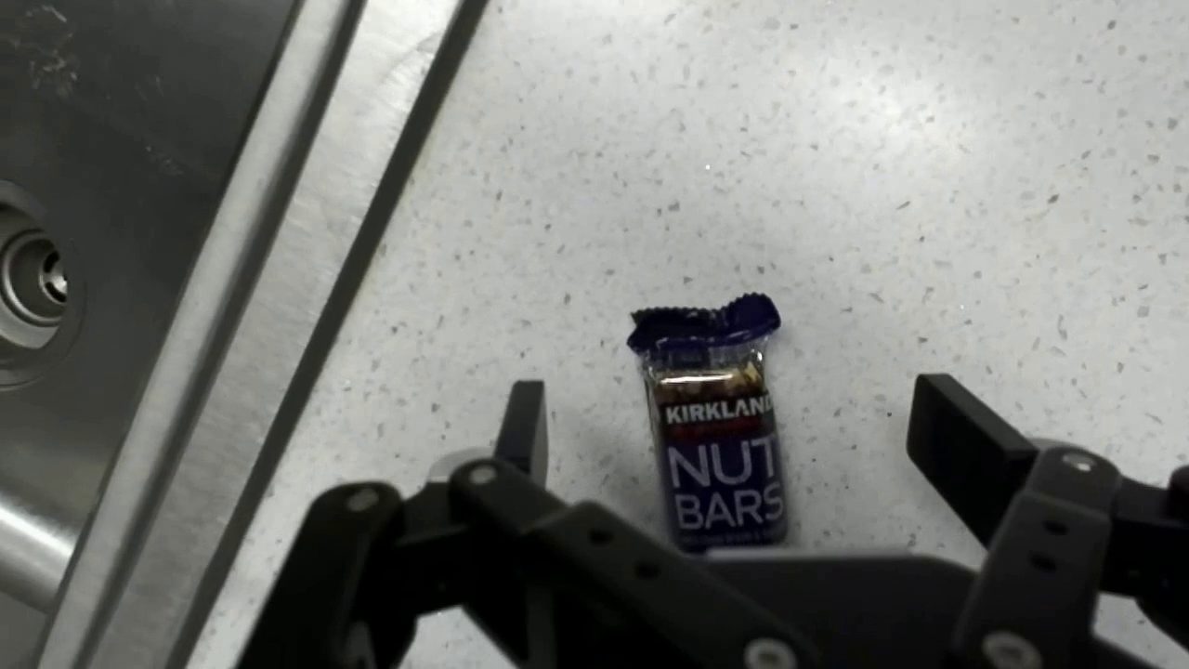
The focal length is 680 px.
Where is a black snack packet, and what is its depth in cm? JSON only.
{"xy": [695, 345], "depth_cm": 18.9}
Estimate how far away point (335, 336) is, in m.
0.21
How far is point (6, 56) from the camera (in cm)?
33.7
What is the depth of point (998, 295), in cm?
19.4
